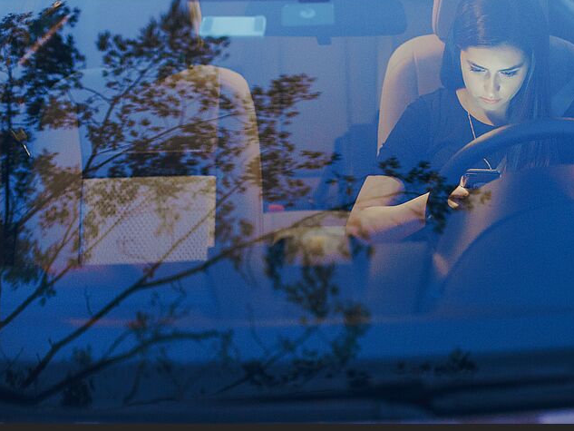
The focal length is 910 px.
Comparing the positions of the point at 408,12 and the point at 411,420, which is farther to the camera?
the point at 408,12

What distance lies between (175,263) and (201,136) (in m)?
0.33

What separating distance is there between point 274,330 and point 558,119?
0.86 m

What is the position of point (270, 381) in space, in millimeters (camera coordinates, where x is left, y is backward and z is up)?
(25, -1385, -252)

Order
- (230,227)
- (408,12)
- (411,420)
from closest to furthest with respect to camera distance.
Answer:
(411,420) → (230,227) → (408,12)

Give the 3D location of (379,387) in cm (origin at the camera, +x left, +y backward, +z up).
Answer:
(-14, -136, -26)

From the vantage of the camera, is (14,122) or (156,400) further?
(14,122)

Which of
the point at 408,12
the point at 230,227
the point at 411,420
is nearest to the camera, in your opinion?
the point at 411,420

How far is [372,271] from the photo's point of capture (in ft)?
5.29

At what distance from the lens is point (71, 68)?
191cm

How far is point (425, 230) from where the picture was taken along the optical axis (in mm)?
1705

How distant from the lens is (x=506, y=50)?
214 cm

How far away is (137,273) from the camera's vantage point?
160 centimetres

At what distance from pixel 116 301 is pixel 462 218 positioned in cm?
65

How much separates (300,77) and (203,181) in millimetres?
321

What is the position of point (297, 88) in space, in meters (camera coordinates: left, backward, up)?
(-0.02, -1.87, 0.26)

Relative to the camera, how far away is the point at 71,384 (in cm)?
139

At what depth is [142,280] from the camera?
1.58 metres

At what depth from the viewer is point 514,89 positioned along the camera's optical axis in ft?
7.09

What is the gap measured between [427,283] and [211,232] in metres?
0.40

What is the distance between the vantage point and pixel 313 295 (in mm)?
1541

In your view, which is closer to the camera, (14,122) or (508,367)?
(508,367)

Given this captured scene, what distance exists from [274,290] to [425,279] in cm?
28
